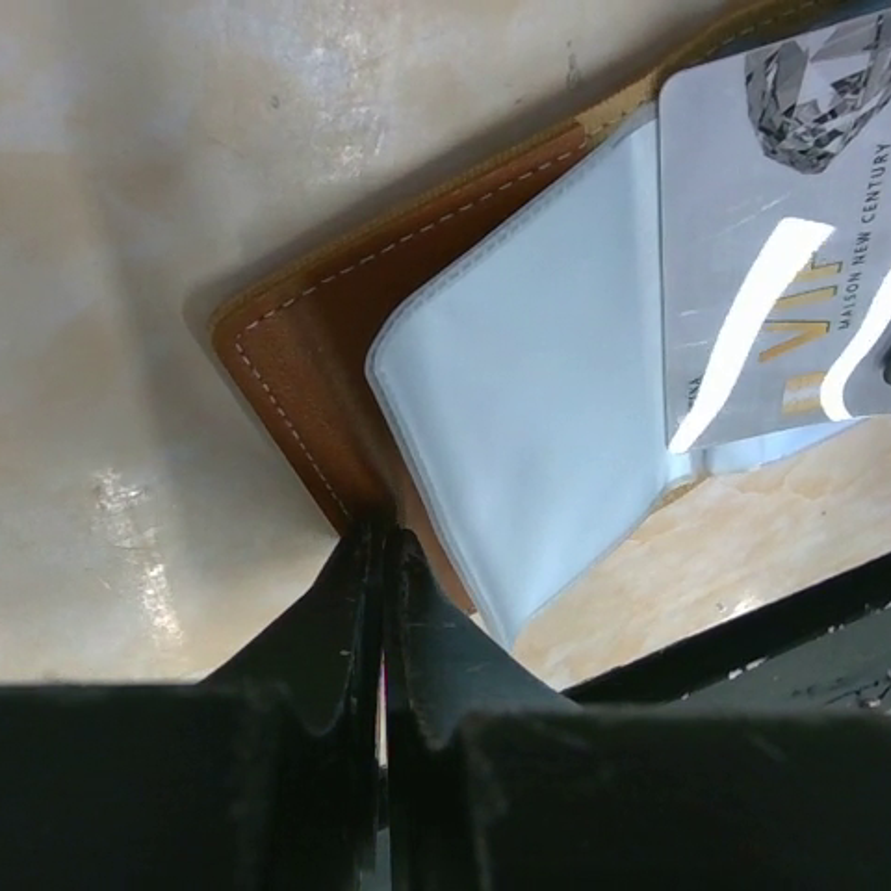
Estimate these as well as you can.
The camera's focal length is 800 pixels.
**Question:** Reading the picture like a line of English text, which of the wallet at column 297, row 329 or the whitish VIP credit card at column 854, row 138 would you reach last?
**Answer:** The whitish VIP credit card

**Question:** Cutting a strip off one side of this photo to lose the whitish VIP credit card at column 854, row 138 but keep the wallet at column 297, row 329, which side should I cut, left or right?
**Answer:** Right

